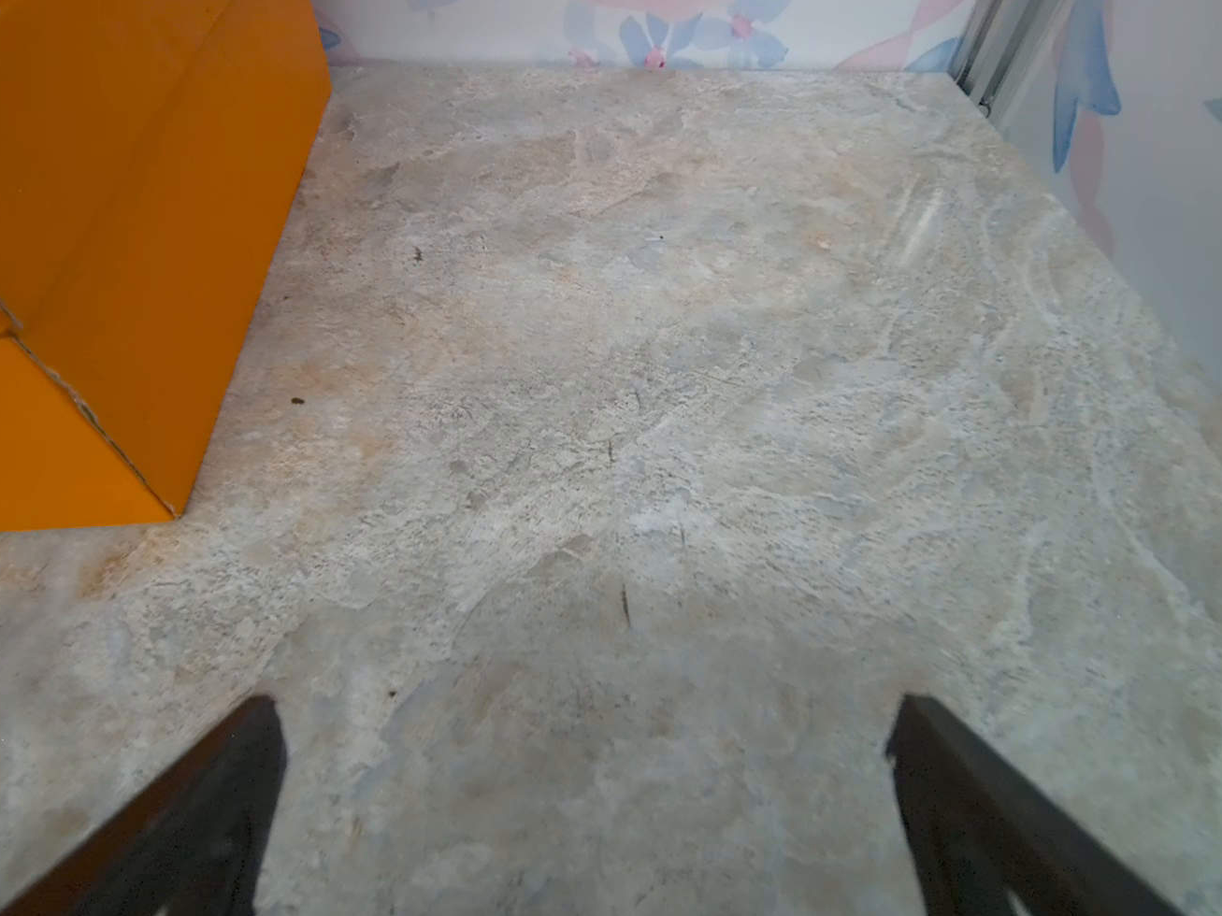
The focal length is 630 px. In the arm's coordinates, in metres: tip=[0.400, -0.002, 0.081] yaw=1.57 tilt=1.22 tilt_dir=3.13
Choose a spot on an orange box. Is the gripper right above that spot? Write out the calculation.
Orange box: pixel (18, 222)
Going straight down, the gripper lands at: (594, 824)
Gap right in the image ≈ -0.122 m
Gap up in the image ≈ 0.079 m
Image right, in the arm's axes = (cos(yaw), sin(yaw)) = (cos(1.57), sin(1.57)) = (0.001, 1.000)
Image up, in the arm's axes = (-sin(yaw), cos(yaw)) = (-1.000, 0.001)
Move = gap right · image right + gap up · image up = -0.122 · (0.001, 1.000) + 0.079 · (-1.000, 0.001) = (-0.079, -0.122) m
Target = tip + move = (0.400, -0.002) + (-0.079, -0.122) = (0.321, -0.124) m
Length of the move = √((-0.079)² + (-0.122)²) = 0.145 m
Lined up (within 0.02 m)? 0.145 ≥ 0.02, so no
